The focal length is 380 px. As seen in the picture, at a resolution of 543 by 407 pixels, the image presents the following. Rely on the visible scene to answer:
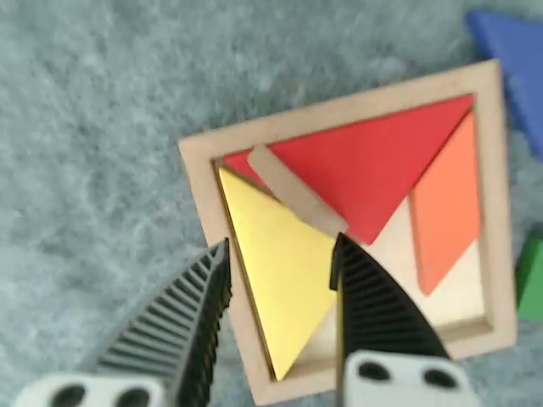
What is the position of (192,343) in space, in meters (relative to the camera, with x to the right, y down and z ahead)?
(-0.015, 0.031, 0.083)

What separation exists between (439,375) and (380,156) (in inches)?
2.94

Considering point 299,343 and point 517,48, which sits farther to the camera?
point 299,343

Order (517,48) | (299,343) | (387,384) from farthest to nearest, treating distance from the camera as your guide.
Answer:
(299,343) → (517,48) → (387,384)

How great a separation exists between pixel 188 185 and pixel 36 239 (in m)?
0.062

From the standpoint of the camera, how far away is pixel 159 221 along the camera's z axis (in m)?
0.144

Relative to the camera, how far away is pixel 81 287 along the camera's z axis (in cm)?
15.1

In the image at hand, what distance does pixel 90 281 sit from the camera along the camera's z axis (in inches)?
5.91

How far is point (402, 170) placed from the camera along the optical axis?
13.3 centimetres

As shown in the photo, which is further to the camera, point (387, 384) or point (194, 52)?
point (194, 52)

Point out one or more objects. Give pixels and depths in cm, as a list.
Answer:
- tray (196, 182): 13.4 cm

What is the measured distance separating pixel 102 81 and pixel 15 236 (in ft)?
0.221

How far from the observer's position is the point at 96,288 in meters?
0.151

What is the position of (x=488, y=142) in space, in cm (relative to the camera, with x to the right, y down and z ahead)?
(7.7, -1.9, 13.3)

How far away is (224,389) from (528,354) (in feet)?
0.428

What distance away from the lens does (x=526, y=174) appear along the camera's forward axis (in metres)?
0.139

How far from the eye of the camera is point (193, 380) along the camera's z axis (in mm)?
81

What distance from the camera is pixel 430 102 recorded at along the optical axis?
128 millimetres
